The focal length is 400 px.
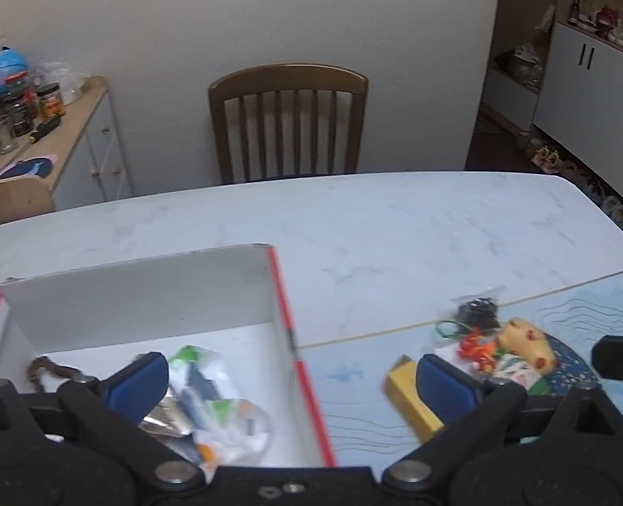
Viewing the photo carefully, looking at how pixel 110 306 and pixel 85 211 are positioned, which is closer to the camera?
pixel 110 306

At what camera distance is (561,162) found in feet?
7.100

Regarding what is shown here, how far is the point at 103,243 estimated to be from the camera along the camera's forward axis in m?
0.499

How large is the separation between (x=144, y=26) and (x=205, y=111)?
0.328 meters

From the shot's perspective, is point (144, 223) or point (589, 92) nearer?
point (144, 223)

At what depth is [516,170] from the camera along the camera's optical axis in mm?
2229

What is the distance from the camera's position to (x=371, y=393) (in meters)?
0.357

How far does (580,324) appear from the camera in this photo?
0.421m

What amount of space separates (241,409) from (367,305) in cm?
19.3

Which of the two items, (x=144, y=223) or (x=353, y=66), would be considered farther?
(x=353, y=66)

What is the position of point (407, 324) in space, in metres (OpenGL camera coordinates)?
(0.106, -0.077, -0.421)

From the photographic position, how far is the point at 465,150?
4.827 feet

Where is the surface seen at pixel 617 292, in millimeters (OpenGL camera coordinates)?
(460, -54, -464)

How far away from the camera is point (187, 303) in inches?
14.42

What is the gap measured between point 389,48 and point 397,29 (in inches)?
2.77

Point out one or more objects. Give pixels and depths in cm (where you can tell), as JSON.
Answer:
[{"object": "box", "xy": [133, 299], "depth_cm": 34.6}, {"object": "yellow block", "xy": [410, 408]}, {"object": "foil bag", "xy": [162, 421], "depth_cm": 28.3}]

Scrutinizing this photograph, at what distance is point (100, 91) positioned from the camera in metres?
0.914

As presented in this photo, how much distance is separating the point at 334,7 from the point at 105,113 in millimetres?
720
